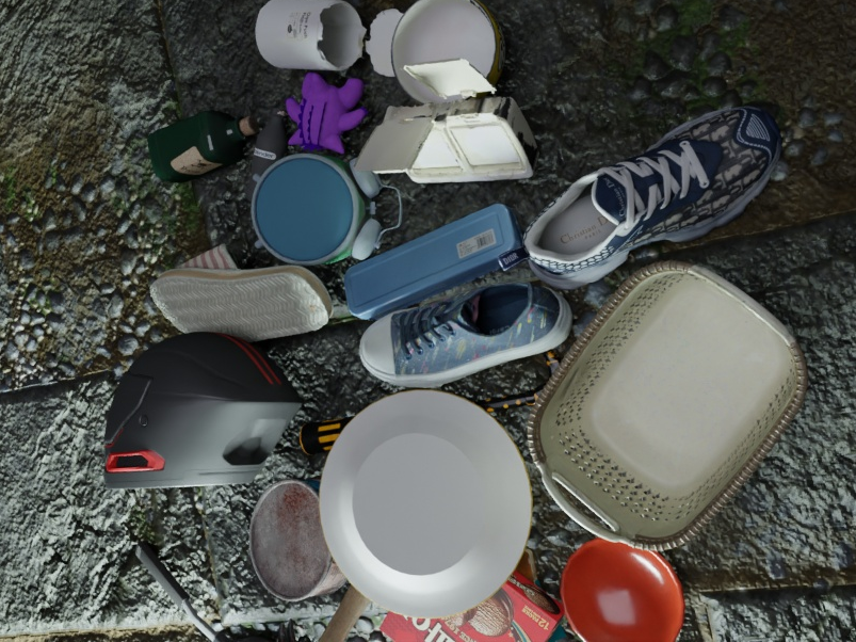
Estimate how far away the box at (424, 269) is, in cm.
104.5
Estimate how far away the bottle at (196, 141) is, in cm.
113.4
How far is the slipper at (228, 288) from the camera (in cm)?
110.7
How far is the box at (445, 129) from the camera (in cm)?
94.7
